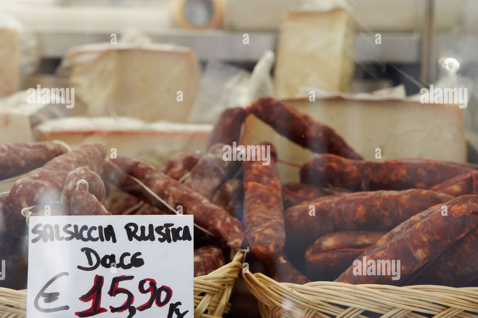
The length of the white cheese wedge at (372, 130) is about 25.0 centimeters.
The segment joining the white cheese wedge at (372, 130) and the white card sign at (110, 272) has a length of 35.6 centimeters.
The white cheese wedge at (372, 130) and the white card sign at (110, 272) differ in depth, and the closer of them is the white card sign.
